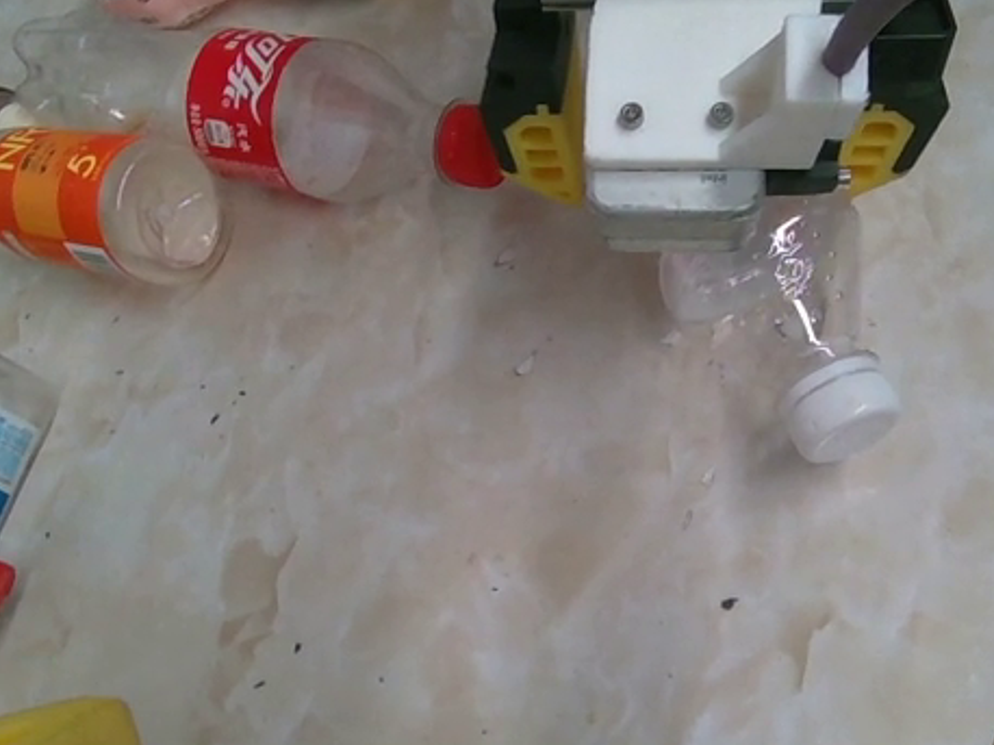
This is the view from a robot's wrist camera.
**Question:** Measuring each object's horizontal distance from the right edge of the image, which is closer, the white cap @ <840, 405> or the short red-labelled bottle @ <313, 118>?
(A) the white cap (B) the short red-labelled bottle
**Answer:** (A)

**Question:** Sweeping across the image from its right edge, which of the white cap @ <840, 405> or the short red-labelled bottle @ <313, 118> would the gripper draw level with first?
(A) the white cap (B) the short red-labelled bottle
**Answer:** (A)

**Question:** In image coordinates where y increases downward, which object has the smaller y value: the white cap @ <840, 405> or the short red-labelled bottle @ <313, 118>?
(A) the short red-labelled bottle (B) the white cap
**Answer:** (A)

